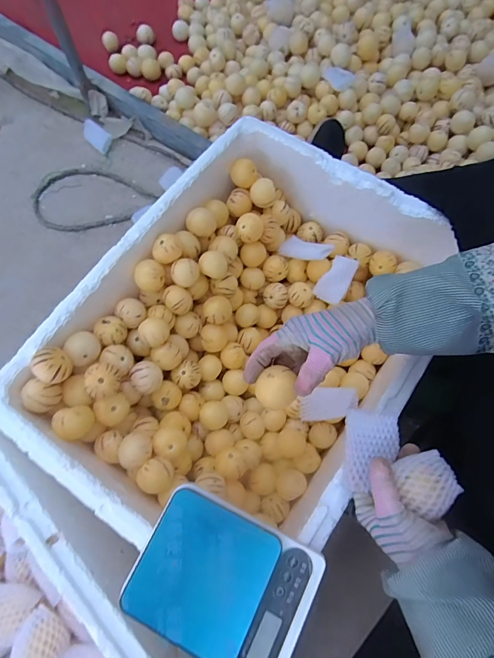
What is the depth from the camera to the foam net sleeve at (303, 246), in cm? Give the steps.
Edges: (281, 244), (329, 255)
Actual size across the view ≈ 8.6 cm
Size in the image = sqrt((329 - 281)^2 + (255 - 244)^2) = 49 px
Focal length ≈ 380 px
Distance = focal length * actual size / size in the image = 380 * 8.6 / 49 = 66.7 cm
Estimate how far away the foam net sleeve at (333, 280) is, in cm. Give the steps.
Edges: (350, 258), (324, 302)
Actual size across the view ≈ 8.6 cm
Size in the image = sqrt((350 - 324)^2 + (302 - 258)^2) = 51 px
Distance = focal length * actual size / size in the image = 380 * 8.6 / 51 = 64.1 cm
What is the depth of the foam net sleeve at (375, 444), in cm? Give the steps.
Edges: (367, 411), (366, 493)
Actual size across the view ≈ 8.7 cm
Size in the image = sqrt((367 - 366)^2 + (493 - 411)^2) = 82 px
Distance = focal length * actual size / size in the image = 380 * 8.7 / 82 = 40.3 cm
